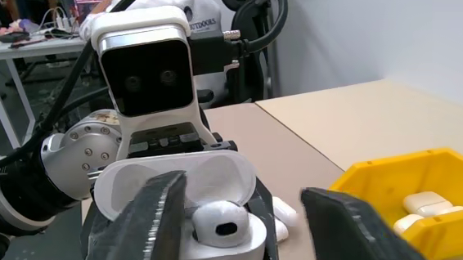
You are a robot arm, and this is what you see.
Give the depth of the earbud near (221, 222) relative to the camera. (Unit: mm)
The earbud near (221, 222) sits about 100 mm away.
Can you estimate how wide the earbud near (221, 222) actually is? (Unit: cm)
Roughly 1.8 cm.
